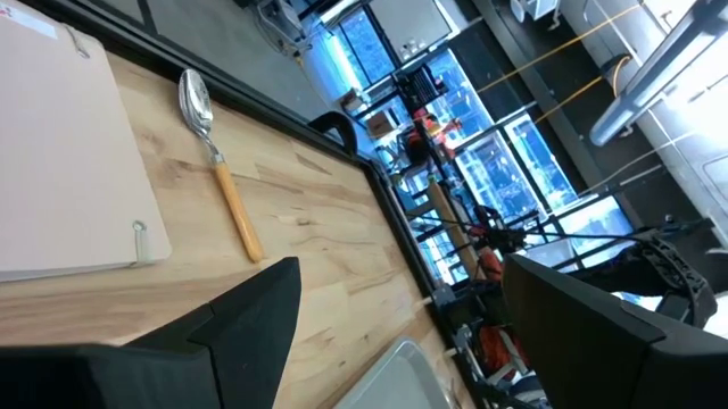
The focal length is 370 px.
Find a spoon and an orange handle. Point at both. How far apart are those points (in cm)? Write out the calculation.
Spoon: at (196, 107), depth ≈ 33.6 cm
Orange handle: at (254, 249), depth ≈ 33.0 cm
Offset in the image plane ≈ 14.1 cm
Depth offset = 33.6 - 33.0 = 0.6 cm
Distance = √(offset in the image plane² + depth offset²) = √(14.1² + 0.6²) = 14.1 cm
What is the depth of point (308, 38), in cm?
425.7
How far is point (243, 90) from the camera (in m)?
0.441
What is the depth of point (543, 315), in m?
0.085
